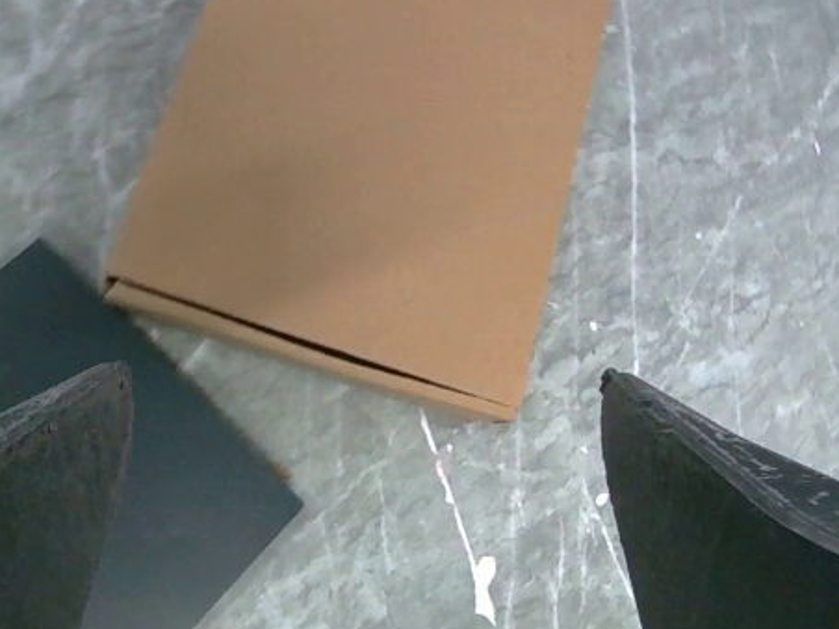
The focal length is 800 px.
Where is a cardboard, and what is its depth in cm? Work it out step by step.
Position in the image: (348, 210)
Edges: (193, 43), (574, 162)
Apparent span = √((574 − 193)² + (162 − 43)²) = 399 px
Actual span ≈ 18.1 cm
Depth = focal length × actual span ÷ apparent span = 800 × 18.1 ÷ 399 = 36.3 cm
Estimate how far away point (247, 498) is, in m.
0.342
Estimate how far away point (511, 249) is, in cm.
36.5
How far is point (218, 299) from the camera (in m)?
0.312
